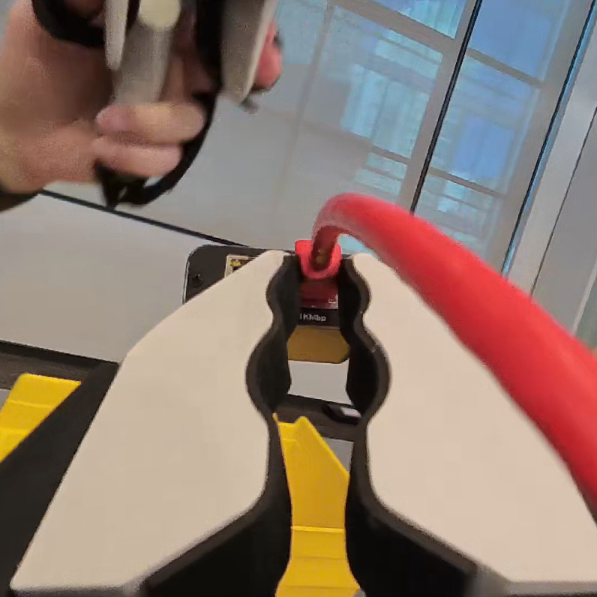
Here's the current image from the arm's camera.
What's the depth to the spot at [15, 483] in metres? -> Somewhere near 0.077 m.
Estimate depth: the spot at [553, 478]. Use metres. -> I'd say 0.074 m.
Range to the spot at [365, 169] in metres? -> 3.266 m.
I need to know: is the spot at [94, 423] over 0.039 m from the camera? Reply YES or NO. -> YES
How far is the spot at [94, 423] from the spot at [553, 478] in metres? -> Roughly 0.062 m in a straight line.
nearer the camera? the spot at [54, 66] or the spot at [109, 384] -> The spot at [109, 384] is the nearer one.
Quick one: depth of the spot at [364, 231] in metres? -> Depth: 0.081 m.
